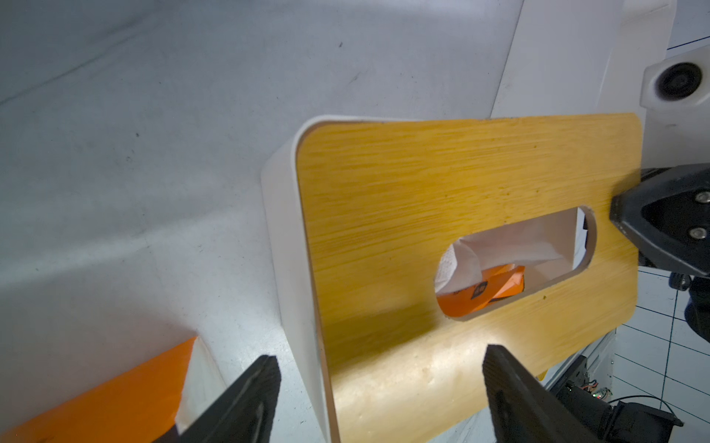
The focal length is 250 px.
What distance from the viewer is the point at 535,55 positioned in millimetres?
246

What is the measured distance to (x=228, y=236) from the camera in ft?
0.49

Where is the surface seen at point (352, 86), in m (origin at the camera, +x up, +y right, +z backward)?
(0.091, -0.010, -0.179)

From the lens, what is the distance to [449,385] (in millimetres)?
103

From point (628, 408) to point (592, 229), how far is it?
1.492 ft

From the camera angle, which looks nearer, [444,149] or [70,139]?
[444,149]

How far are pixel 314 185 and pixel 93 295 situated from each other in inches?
5.31

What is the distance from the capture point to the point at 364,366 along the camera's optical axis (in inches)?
3.39

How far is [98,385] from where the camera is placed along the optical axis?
5.00 inches

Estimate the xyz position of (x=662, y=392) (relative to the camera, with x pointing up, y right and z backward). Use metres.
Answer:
(-0.363, 0.671, -0.564)

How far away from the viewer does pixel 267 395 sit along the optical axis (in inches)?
3.50

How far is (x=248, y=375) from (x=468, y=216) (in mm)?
95

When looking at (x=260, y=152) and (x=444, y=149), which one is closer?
(x=444, y=149)

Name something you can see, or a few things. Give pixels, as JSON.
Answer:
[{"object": "box wall", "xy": [293, 246]}, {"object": "orange pack", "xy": [472, 296]}]

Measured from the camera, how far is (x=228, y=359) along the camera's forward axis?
0.516 feet

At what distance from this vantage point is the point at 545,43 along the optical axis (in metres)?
0.24

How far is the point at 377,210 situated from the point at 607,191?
0.14m

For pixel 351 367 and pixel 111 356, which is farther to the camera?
pixel 111 356
